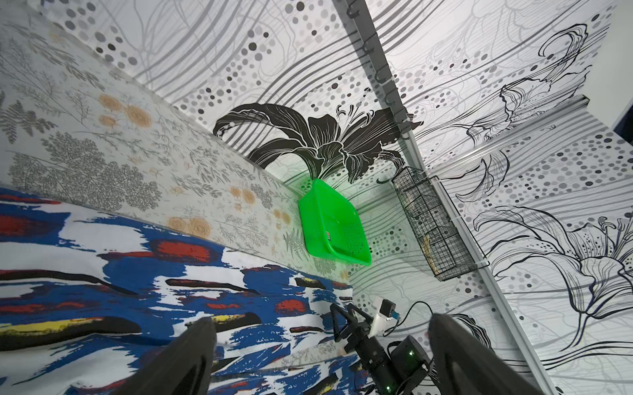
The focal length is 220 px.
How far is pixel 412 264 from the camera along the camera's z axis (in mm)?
857

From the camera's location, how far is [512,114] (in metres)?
0.770

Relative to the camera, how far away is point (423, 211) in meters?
0.853

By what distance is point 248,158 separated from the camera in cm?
67.6

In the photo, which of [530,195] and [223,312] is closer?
[223,312]

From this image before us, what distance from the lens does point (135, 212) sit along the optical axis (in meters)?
0.339

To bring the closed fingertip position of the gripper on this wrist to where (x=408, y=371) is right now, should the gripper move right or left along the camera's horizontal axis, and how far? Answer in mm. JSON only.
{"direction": "right", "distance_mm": 187}

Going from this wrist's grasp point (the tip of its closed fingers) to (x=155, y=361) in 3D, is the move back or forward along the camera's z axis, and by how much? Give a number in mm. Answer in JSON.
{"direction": "back", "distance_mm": 27}

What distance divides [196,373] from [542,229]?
0.978m

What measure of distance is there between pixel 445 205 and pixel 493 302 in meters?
0.319

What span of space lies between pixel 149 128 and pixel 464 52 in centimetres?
73.6

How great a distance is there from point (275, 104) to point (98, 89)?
0.326 m

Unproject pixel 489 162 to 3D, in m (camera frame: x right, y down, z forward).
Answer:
(0.646, -0.131, 0.843)

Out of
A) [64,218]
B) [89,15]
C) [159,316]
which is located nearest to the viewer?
[64,218]

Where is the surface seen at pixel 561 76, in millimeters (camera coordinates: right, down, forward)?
(749, -356, 686)

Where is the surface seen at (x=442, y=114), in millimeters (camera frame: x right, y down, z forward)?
(391, -251, 704)

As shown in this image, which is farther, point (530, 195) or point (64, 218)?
point (530, 195)

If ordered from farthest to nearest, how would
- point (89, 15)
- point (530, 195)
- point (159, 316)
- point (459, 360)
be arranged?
point (530, 195)
point (89, 15)
point (159, 316)
point (459, 360)

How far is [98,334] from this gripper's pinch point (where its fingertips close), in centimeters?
31.4

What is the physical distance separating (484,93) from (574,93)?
0.388 metres

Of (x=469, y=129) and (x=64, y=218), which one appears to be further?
(x=469, y=129)

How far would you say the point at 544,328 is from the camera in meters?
0.629

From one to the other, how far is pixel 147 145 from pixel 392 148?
0.694 meters

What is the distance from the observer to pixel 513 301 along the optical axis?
2.223ft

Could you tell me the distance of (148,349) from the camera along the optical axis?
28.6 centimetres

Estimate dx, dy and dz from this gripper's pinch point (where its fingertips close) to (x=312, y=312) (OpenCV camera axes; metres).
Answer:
(-0.019, 0.242, 0.513)

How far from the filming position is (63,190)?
28.0 centimetres
